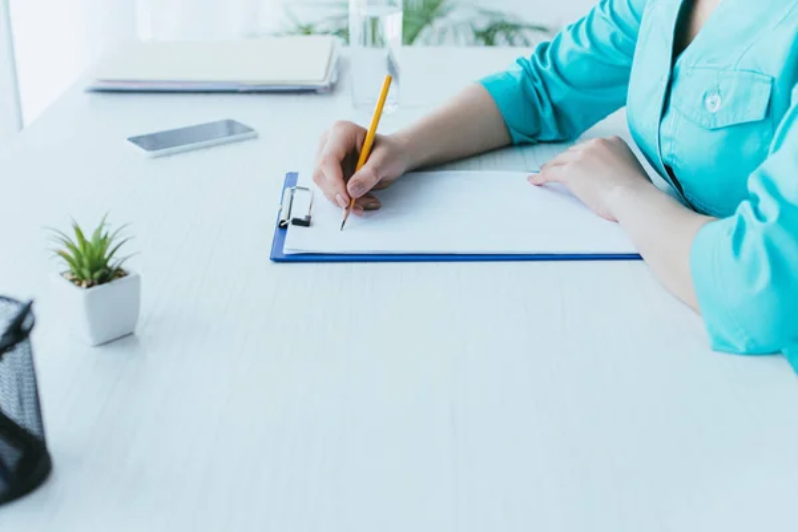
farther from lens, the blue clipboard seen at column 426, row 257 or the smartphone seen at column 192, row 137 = The smartphone
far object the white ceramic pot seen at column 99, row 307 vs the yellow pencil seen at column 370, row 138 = The yellow pencil
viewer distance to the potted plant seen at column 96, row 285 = 0.98 m
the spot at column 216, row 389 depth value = 0.96 m
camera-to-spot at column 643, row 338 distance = 1.03 m
